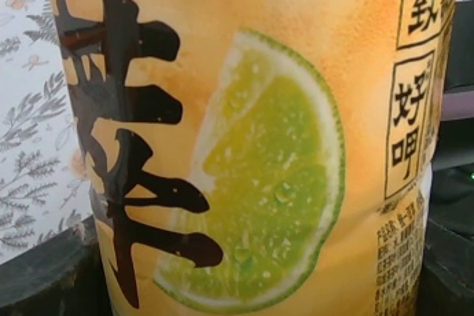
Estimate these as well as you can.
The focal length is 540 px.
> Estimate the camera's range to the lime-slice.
0.070 m
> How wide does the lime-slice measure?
0.021 m
